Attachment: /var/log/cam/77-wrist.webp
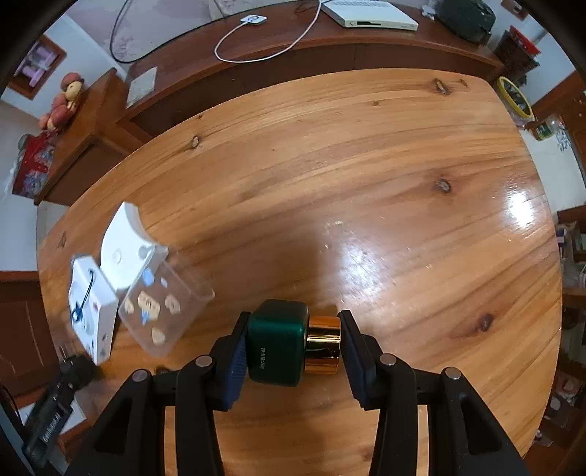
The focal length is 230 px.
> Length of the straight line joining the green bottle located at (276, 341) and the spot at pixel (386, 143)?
14.4 cm
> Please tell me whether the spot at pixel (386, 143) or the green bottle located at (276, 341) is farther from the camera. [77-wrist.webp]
the spot at pixel (386, 143)
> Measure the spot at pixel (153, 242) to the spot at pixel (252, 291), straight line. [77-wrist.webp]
7.5 cm
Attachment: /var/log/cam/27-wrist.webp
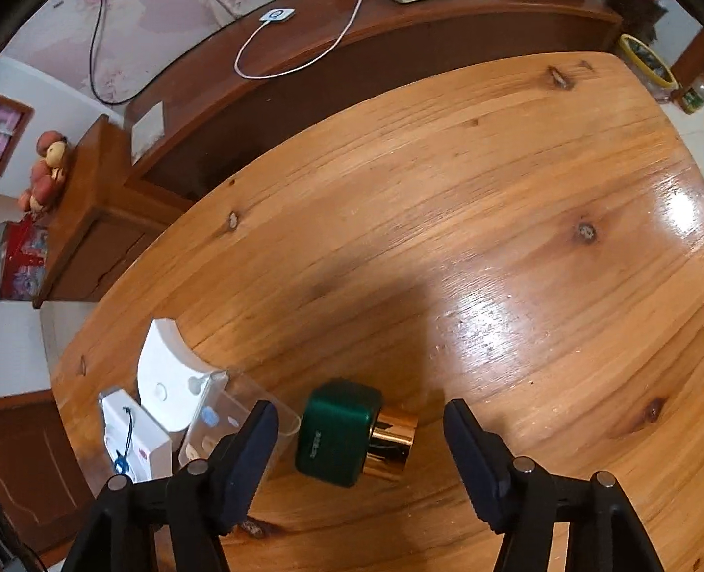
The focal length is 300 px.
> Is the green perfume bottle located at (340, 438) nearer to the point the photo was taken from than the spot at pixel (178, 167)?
yes
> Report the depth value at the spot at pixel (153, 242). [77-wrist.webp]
12.8 cm
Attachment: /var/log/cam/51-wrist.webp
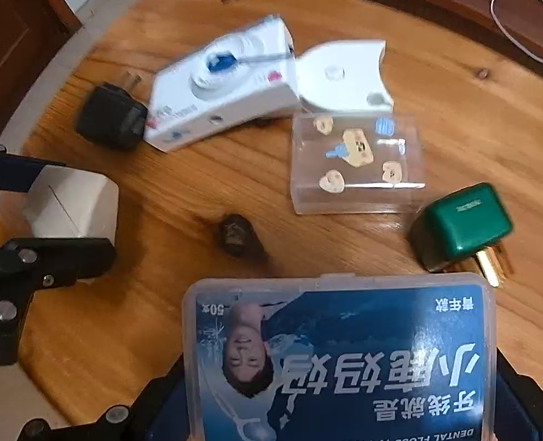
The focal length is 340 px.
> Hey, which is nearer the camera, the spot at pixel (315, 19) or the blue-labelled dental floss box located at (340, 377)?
the blue-labelled dental floss box located at (340, 377)
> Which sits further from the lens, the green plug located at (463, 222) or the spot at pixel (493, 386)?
the green plug located at (463, 222)
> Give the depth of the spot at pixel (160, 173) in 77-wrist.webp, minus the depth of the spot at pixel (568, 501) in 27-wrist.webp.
9.9 cm
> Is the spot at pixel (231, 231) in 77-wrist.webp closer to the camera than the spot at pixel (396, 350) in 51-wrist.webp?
no
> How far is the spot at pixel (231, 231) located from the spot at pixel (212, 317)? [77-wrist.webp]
5.9 cm
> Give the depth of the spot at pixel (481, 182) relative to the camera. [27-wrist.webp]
13.3 cm
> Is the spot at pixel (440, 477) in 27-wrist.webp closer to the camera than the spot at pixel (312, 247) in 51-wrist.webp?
yes
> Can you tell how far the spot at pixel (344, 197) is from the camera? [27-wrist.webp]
14.5 cm
